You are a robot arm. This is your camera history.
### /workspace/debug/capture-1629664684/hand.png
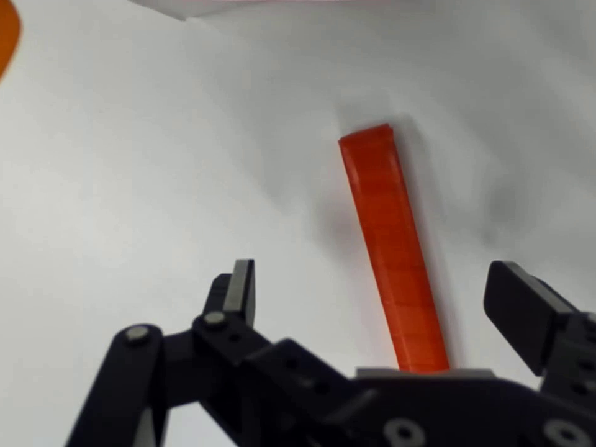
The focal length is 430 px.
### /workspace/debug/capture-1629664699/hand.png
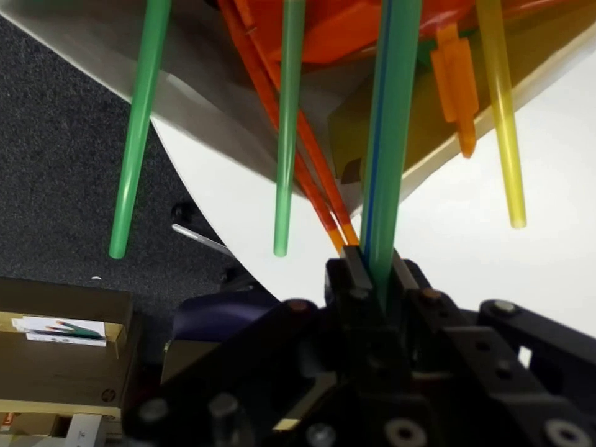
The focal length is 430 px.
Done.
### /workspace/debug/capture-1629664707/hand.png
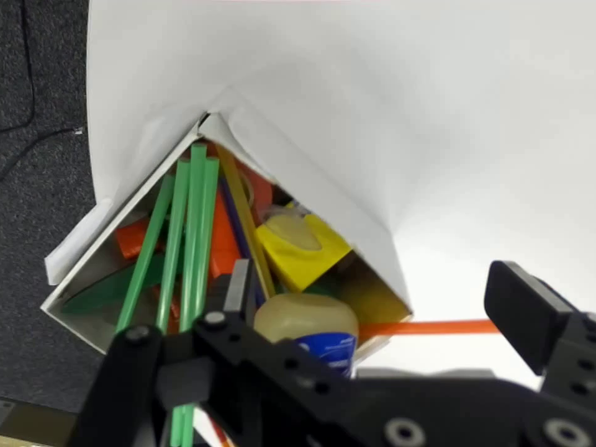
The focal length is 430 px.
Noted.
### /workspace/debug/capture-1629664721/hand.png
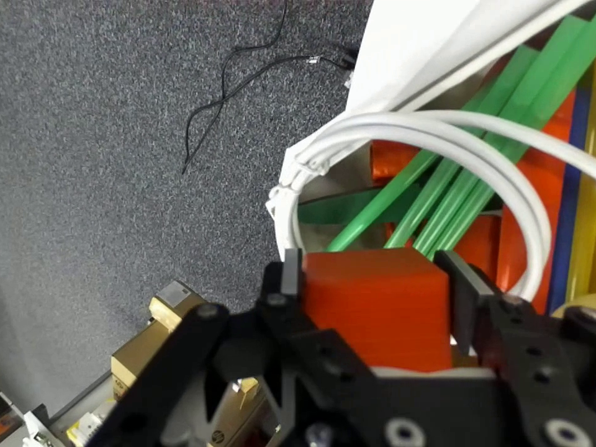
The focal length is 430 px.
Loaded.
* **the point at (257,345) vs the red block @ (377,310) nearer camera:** The point at (257,345).
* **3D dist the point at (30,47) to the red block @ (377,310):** 83 inches.
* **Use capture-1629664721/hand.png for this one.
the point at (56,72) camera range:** 68 inches.
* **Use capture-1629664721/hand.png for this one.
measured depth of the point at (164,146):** 62 inches.
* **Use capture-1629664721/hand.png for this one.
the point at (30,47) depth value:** 68 inches.
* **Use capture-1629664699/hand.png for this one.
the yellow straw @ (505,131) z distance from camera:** 7 inches.
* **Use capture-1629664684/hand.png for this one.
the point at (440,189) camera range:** 7 inches.
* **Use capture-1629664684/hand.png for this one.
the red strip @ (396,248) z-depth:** 7 inches.
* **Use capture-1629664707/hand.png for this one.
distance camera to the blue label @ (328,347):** 10 inches.
